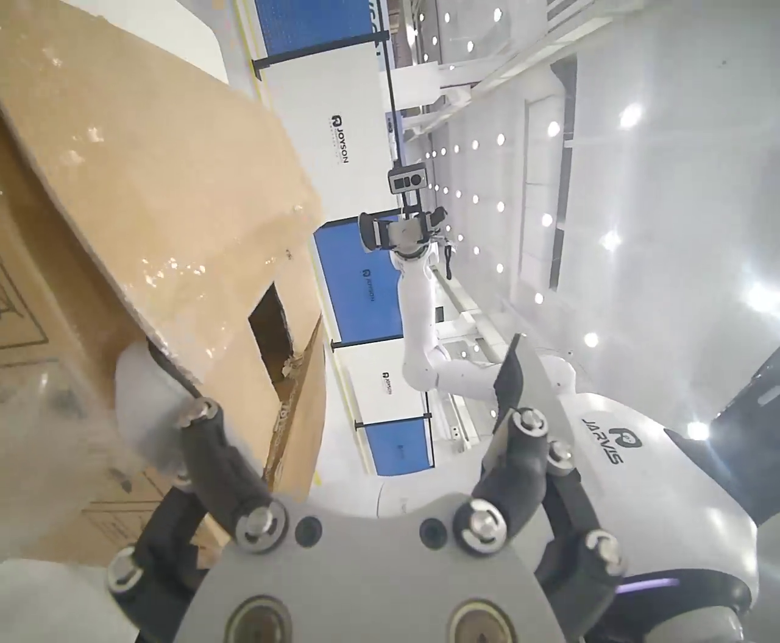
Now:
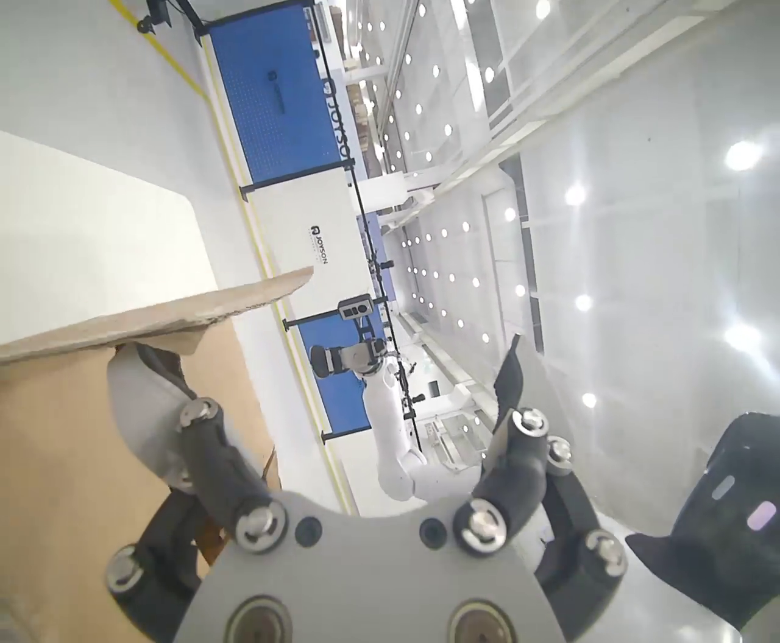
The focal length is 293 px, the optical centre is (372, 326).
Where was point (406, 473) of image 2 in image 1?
[431, 366]
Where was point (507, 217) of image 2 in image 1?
[549, 131]
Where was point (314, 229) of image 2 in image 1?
[335, 119]
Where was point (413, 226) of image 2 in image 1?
[441, 133]
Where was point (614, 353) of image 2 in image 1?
[629, 295]
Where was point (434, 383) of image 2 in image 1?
[439, 309]
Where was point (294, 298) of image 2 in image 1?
[309, 204]
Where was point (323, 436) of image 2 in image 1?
[332, 344]
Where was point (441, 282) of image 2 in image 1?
[463, 203]
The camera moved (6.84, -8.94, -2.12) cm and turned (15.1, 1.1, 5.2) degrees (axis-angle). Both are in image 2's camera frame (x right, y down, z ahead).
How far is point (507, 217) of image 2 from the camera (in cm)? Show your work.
Match in image 1: (549, 131)
Lens distortion: too large to triangulate
Depth by eye ≈ 574.0 cm
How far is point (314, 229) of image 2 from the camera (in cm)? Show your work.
Match in image 1: (335, 119)
Lens distortion: small
Corrected for the turn = (335, 119) rotated by (-15.1, -1.1, -5.2) degrees = (321, 222)
Parallax in x = 321 - 314 = 7 px, too small to triangulate
Depth by eye ≈ 287.5 cm
